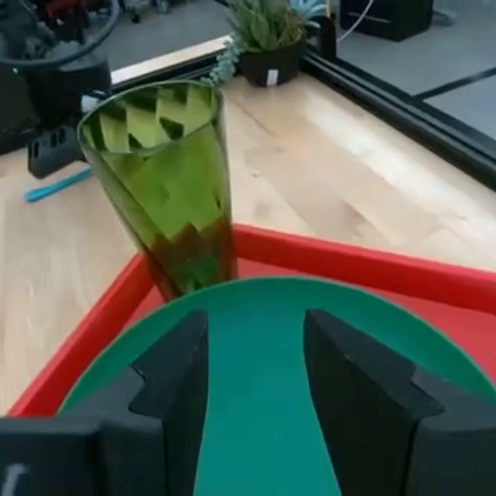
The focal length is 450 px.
right or left: where does the light-blue handle have to go to get to the plate seen at 262,448? Answer: right
Is the cup wider than a width of 3 centimeters? Answer: Yep.
Which horizontal direction does the cup take toward the plate seen at 262,448 in this image, right or left? Answer: right
With the camera as the reference point, is the light-blue handle farther or closer than the plate seen at 262,448? Answer: farther
Down or up in the picture: which way must the light-blue handle go to end up at the plate seen at 262,448? Answer: down
To head to the plate seen at 262,448, should the cup move down or up in the image? Answer: down
The cup is the target. Does the light-blue handle need to go farther from the camera or closer to it to reach it? Answer with one word. Answer: closer
